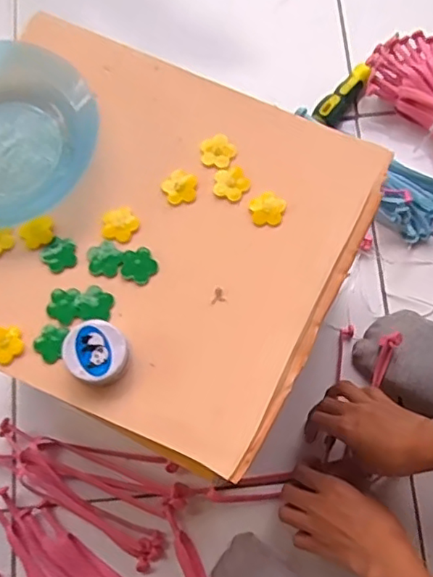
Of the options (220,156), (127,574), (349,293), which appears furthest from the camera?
(349,293)

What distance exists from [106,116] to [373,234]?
0.330m

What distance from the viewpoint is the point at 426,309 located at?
600 mm

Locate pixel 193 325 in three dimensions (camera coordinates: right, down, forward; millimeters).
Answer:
(-14, 24, 370)

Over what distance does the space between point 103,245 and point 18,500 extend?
1.080 feet

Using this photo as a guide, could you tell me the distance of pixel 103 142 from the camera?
0.406 metres

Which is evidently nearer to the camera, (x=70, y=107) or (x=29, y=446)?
(x=70, y=107)

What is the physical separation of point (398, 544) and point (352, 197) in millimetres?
272

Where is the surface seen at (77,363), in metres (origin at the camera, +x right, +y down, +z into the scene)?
(-0.082, 0.045, 0.349)

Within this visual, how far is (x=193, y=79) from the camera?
418 millimetres

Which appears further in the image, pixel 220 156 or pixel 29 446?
pixel 29 446

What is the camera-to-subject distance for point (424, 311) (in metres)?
0.600

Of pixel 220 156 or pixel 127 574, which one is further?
pixel 127 574

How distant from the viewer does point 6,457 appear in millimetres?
581

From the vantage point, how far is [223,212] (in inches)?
15.32

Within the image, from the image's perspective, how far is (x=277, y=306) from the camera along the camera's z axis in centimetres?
36.5

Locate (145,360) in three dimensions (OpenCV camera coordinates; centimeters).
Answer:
(-4.4, 4.6, 36.6)

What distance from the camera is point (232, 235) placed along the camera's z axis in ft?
1.262

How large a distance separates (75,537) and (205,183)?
37.6 cm

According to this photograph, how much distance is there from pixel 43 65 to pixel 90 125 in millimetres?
50

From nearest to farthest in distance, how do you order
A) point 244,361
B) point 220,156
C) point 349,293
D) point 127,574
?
point 244,361 → point 220,156 → point 127,574 → point 349,293

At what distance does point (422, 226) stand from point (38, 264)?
40.4 cm

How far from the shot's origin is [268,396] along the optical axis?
0.352 m
